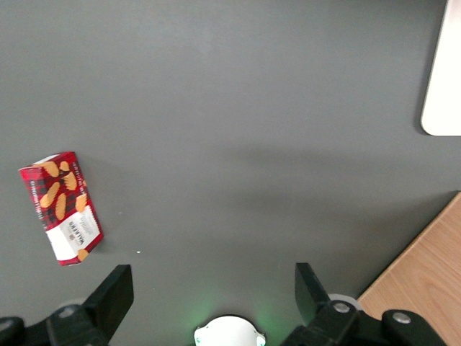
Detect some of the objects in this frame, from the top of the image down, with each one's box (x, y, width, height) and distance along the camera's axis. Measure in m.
1. red Walkers shortbread box: [19, 151, 85, 114], 0.534 m
2. wooden board: [359, 193, 102, 152], 0.553 m

